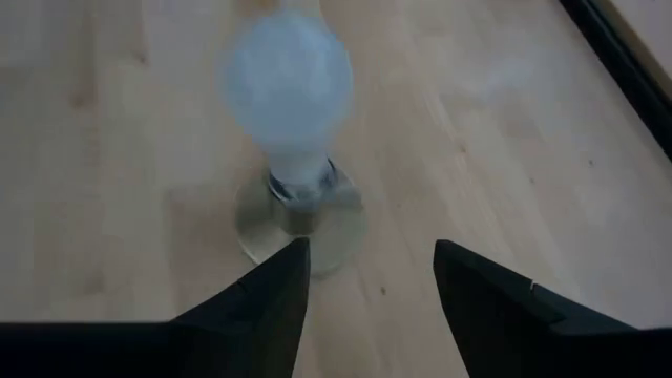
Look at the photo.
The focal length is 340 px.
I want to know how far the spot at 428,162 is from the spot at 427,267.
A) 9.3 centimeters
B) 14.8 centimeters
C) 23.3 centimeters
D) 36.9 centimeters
A) 9.3 centimeters
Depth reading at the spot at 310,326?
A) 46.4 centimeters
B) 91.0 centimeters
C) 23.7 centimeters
C) 23.7 centimeters
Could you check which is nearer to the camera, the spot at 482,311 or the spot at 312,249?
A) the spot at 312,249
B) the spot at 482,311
B) the spot at 482,311
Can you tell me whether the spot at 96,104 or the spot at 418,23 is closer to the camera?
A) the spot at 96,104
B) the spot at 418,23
A) the spot at 96,104
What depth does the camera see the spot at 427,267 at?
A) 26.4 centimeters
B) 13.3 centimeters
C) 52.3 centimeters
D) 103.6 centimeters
A) 26.4 centimeters
